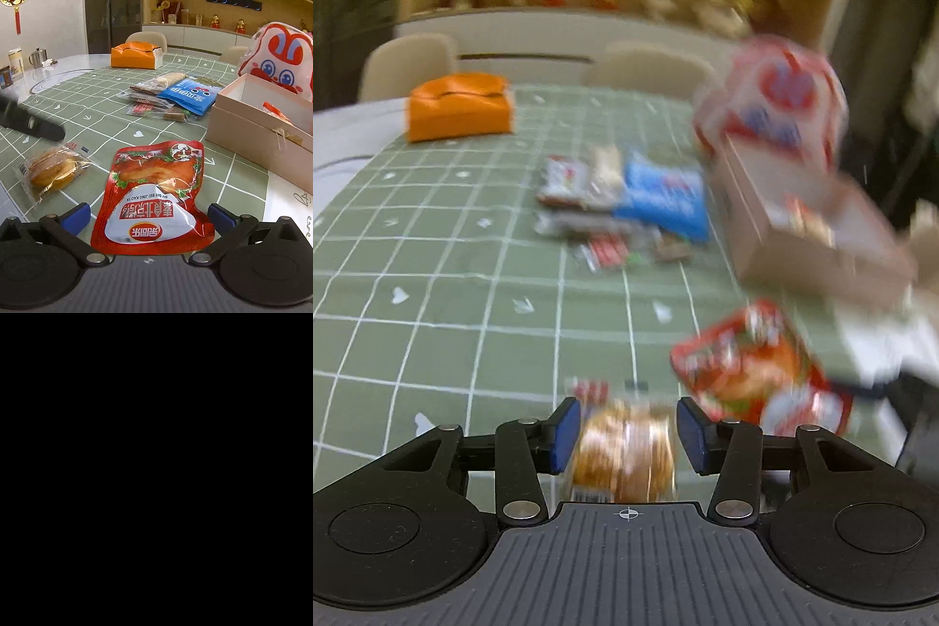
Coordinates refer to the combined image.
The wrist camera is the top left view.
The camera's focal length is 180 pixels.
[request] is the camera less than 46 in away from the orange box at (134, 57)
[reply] Yep.
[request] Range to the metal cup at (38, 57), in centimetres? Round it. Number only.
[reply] 79
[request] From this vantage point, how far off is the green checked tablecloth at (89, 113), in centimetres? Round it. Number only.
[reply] 28
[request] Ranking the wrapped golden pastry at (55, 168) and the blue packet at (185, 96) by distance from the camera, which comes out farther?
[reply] blue packet
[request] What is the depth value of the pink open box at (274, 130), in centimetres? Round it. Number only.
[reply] 17
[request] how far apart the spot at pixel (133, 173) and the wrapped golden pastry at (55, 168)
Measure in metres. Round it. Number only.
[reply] 0.08
